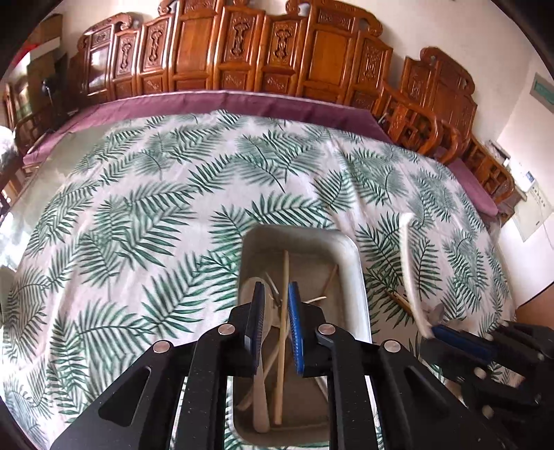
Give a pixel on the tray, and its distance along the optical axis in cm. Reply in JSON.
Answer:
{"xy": [353, 263], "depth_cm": 21.7}

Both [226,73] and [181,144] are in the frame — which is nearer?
[181,144]

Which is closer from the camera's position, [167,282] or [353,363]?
[353,363]

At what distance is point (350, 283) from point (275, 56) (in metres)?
1.11

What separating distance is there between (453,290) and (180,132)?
0.63 metres

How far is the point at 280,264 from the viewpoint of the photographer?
25.0 cm

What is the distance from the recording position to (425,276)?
0.28 meters

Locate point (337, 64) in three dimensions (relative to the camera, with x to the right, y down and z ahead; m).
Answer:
(0.311, -0.885, 0.802)

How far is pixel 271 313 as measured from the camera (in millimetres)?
202

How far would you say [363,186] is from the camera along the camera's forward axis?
0.37m

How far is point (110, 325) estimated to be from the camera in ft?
0.56

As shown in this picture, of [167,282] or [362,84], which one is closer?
[167,282]

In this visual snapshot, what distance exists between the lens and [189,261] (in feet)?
0.78

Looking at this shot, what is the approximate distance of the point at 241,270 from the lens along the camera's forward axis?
18.9cm

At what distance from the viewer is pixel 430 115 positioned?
537 millimetres

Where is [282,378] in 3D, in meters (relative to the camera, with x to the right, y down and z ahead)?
(0.005, 0.138, 0.172)

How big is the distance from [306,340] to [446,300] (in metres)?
0.32

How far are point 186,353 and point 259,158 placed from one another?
35.3 centimetres
